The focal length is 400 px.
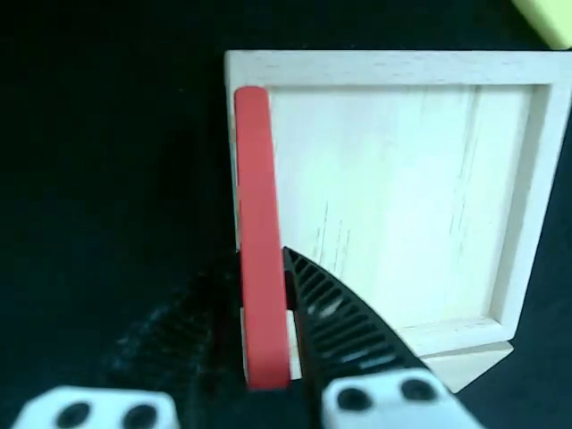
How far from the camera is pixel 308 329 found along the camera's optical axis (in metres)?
0.095

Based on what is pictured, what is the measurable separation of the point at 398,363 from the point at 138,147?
92 mm

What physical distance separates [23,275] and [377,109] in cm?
12.6

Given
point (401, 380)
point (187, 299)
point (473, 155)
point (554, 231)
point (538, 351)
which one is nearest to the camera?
point (401, 380)

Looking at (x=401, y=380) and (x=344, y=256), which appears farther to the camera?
(x=344, y=256)

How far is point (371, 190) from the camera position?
5.91 inches

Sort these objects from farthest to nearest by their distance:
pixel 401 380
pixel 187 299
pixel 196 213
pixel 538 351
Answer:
pixel 538 351, pixel 196 213, pixel 187 299, pixel 401 380

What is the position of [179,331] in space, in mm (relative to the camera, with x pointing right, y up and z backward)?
(-24, -29, -95)

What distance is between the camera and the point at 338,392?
7.7 cm

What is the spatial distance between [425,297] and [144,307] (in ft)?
0.378

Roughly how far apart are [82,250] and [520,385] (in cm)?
22.7

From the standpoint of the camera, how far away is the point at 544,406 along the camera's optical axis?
0.763 ft

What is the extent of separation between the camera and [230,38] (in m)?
0.119

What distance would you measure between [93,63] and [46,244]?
2.22 inches

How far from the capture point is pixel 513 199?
0.170 m

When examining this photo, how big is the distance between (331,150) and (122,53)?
0.232ft

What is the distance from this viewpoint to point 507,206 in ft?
0.559

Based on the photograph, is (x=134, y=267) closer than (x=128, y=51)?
No

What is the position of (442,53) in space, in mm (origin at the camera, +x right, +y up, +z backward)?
(54, 52, -137)

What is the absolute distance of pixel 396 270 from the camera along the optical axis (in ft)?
0.546

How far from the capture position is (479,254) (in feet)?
0.575

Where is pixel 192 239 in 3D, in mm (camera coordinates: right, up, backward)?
(-30, -11, -138)
